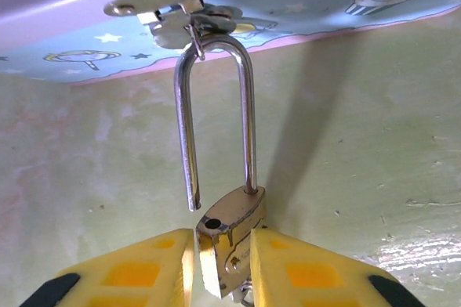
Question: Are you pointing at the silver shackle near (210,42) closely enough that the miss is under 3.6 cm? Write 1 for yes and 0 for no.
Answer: 0

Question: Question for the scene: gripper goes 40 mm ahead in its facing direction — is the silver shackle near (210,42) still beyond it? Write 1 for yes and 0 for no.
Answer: 0

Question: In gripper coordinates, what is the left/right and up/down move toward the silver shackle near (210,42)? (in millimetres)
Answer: left: 4 mm; up: 51 mm

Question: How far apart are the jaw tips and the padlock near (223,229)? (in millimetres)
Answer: 2 mm

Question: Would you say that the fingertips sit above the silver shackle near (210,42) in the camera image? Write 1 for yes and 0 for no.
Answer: 0

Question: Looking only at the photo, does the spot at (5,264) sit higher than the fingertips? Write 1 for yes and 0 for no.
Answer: 0

